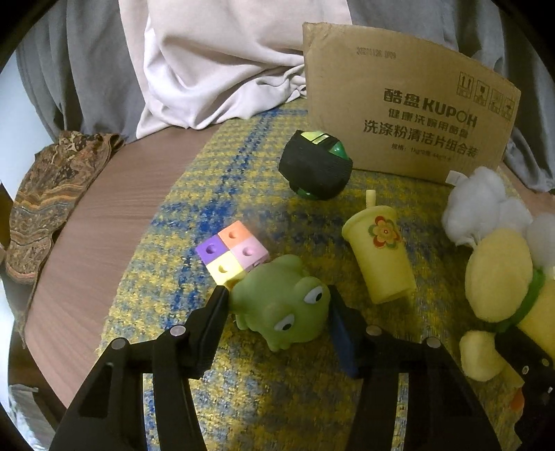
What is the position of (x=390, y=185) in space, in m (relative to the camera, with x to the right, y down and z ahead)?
(0.119, -0.052, 0.196)

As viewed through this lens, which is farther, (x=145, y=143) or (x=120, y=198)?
(x=145, y=143)

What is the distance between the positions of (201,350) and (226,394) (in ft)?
0.198

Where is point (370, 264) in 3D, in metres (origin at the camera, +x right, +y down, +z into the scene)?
(0.058, 0.017, 0.120)

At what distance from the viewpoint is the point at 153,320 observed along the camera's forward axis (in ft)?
0.448

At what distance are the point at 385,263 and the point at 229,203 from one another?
0.150 meters

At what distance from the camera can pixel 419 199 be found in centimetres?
17.9

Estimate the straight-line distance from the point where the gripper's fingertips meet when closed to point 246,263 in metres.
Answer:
0.026

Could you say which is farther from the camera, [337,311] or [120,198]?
[120,198]

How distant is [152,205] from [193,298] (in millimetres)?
148

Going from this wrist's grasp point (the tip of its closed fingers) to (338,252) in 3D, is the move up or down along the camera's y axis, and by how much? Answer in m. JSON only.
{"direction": "up", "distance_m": 0.022}

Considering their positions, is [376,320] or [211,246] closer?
[376,320]

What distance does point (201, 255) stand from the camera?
147 millimetres

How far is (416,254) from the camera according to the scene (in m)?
0.144

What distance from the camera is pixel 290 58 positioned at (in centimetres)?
32.2

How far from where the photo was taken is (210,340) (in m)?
0.081

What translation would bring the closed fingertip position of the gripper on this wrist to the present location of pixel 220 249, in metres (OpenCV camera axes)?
(-0.039, -0.025, 0.017)

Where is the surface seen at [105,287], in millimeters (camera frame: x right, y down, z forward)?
(-174, 53, 165)

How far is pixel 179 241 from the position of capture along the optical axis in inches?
7.17

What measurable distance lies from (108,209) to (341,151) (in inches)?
12.73

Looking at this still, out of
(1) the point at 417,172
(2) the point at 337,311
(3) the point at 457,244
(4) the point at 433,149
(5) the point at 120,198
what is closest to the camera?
(2) the point at 337,311

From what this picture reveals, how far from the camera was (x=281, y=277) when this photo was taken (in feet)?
0.345

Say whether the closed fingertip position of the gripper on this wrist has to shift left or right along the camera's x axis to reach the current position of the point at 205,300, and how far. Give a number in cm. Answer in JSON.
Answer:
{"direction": "left", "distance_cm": 5.0}

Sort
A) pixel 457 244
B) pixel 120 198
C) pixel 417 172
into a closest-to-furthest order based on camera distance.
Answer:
pixel 457 244
pixel 417 172
pixel 120 198

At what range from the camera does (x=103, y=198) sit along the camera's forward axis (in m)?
0.276

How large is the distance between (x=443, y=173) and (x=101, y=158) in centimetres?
68.4

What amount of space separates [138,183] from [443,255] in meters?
0.391
